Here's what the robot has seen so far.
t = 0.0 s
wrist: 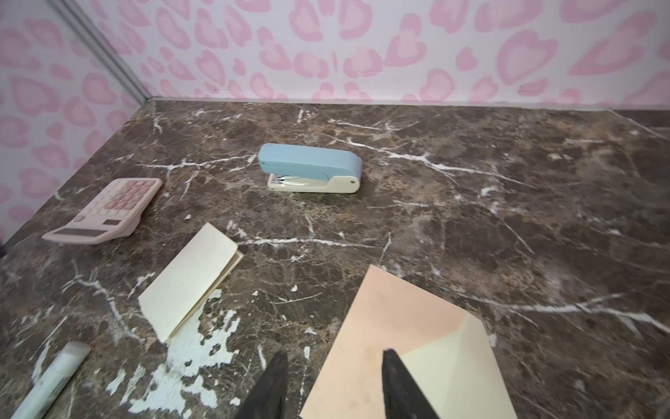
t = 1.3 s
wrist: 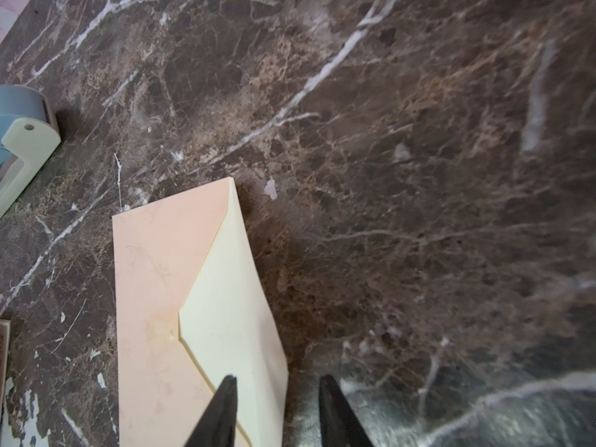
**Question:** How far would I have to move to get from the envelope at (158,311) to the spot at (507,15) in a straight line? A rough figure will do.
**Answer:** 9in

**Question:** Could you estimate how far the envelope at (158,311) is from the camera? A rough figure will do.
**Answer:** 6in

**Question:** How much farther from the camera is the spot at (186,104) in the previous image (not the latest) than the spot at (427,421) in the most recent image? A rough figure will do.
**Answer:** 19in

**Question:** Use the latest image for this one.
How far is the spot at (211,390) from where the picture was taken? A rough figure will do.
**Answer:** 6in

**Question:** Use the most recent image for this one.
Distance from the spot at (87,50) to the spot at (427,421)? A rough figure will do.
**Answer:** 14in

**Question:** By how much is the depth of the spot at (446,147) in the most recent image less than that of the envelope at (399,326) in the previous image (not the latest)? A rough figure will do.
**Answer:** 5in

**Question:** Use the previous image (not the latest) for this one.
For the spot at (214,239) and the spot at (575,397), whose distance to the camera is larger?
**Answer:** the spot at (214,239)

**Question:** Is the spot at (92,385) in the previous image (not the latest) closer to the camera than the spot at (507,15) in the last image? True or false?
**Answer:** false

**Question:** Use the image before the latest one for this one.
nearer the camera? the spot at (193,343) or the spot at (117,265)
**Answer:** the spot at (193,343)

